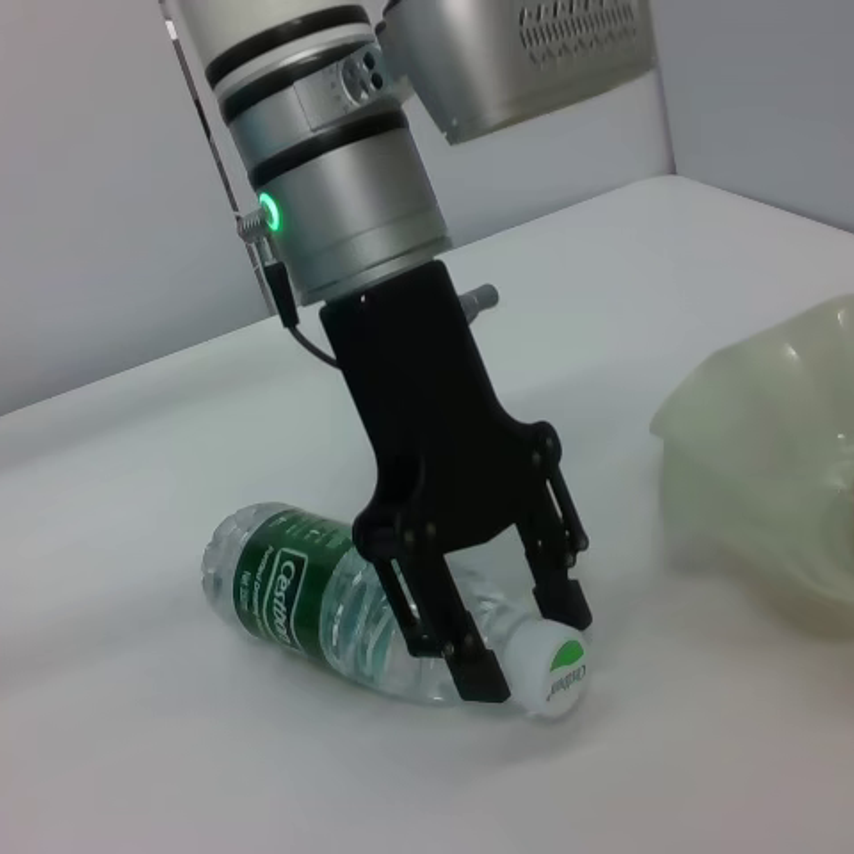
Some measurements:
which way does the white cap seen at [543, 659] need to move to get to the bottle? left or right?
left
Based on the image, is the white cap seen at [543, 659] less than 2 cm across? True or false?
false
